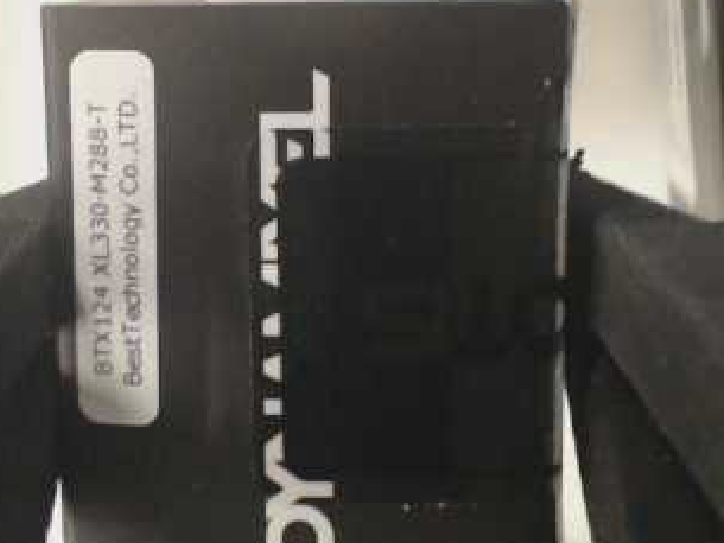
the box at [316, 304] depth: 0.135 meters
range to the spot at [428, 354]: 0.135 meters
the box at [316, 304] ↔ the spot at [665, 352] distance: 0.036 meters
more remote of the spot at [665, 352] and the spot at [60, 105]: the spot at [60, 105]
